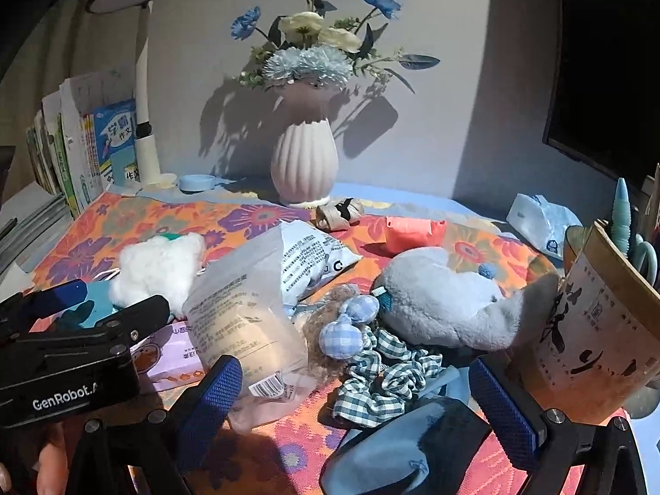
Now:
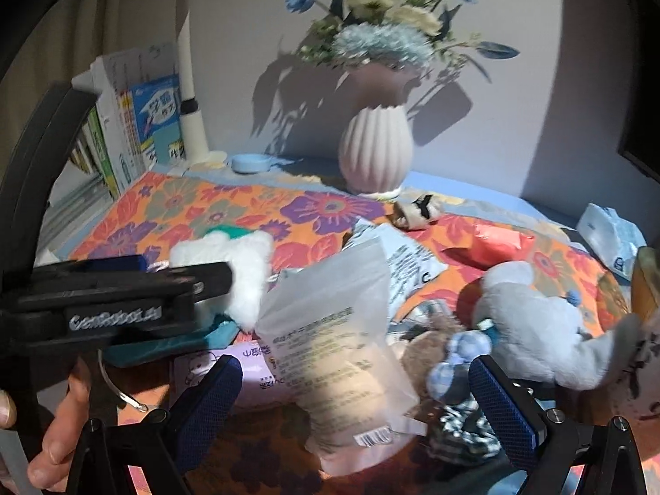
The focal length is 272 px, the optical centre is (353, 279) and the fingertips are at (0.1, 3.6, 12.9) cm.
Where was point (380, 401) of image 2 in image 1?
[267, 351]
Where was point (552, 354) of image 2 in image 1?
[449, 313]
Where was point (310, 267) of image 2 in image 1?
[227, 255]
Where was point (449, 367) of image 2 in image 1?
[336, 324]
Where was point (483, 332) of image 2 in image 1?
[373, 296]
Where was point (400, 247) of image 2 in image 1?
[307, 236]
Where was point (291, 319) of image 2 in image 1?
[205, 293]
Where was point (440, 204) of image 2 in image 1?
[360, 206]
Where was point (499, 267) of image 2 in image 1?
[409, 251]
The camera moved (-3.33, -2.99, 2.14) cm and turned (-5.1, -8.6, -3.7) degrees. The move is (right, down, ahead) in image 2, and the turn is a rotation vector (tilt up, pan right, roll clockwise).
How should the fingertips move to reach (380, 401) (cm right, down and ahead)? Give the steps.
In image 1: (267, 351)
Lens distortion: small
Without the rotation = (267, 351) rotated by (5.1, 8.6, 3.7) degrees = (308, 319)
Disparity in y = 319 - 401 = -82 px
Pixels from centre = 319 - 279 = 40 px
Depth = (focal length × move down - pixels from centre × move ahead) / disparity = (272 × (-2.99) - 40 × 2.14) / (-82) = (-813.28 - 85.6) / (-82) = -898.88 / (-82) = 11.0 cm
Right of the camera ≈ 1.2 cm
Down from the camera ≈ 5.3 cm
From the fingertips = (right, down, depth) - fingertips = (1.2, 5.3, 11.0) - (0.1, 3.6, 12.9) = (1.1, 1.7, -1.9) cm
Between the fingers? maybe
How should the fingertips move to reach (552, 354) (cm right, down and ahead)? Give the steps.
In image 1: (449, 313)
Lens distortion: too large to triangulate
Estimated depth ≈ 11.6 cm
Right of the camera ≈ 10.9 cm
Down from the camera ≈ 4.1 cm
From the fingertips = (right, down, depth) - fingertips = (10.9, 4.1, 11.6) - (0.1, 3.6, 12.9) = (10.8, 0.5, -1.3) cm
Between the fingers? no
